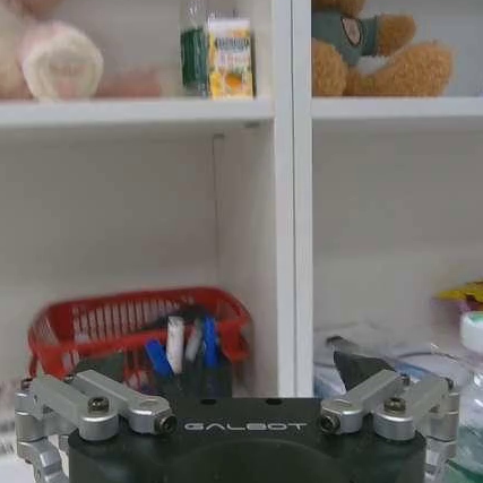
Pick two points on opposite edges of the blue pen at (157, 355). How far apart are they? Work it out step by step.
Actual size ≈ 3.6 cm
Opposite edges: (151, 340), (166, 376)
Size in pixels = √((166 − 151)² + (376 − 340)²) = 39 px
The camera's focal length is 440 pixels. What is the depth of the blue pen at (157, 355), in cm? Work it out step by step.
Distance = focal length × actual size / size in pixels = 440 × 3.6 / 39 = 40.6 cm
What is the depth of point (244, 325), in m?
0.556
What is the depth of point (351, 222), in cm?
71.0
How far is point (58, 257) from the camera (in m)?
0.612
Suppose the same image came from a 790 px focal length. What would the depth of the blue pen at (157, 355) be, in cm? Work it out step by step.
Distance = focal length × actual size / size in pixels = 790 × 3.6 / 39 = 72.9 cm
